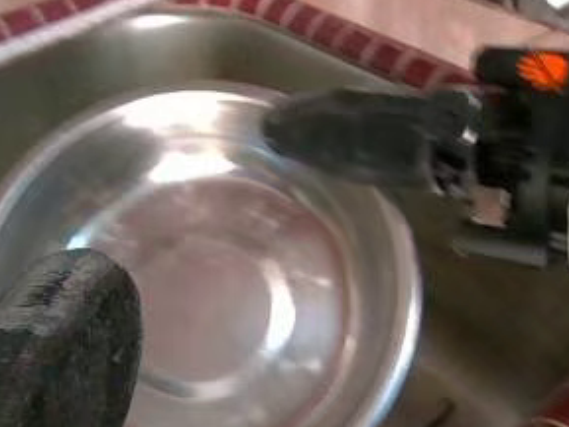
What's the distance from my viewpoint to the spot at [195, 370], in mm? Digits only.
257
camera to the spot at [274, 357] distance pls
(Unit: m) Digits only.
0.254
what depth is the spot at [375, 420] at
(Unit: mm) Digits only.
223
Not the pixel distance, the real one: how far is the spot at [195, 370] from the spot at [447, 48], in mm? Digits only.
187
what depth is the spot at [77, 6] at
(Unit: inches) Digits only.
16.3
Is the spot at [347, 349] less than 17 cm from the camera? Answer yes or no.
no
